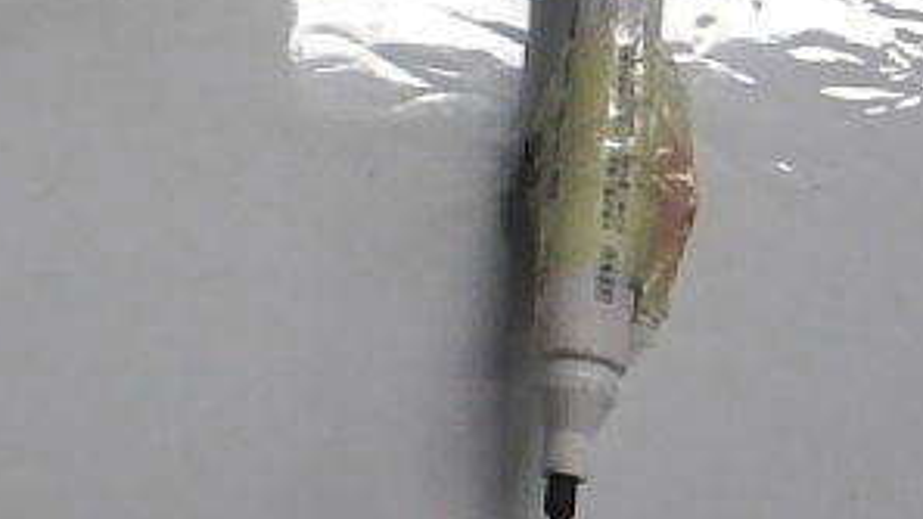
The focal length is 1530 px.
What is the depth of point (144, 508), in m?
0.251
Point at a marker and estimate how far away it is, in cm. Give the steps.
Pixel: (610, 128)
Endpoints: (528, 164), (687, 157)
Apparent size = √((687 - 528)² + (164 - 157)²) = 159 px
Physical size ≈ 2.6 cm
Depth = focal length × physical size / apparent size = 1530 × 2.6 / 159 = 25.0 cm
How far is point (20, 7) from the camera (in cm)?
27.7
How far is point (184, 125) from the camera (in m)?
0.272
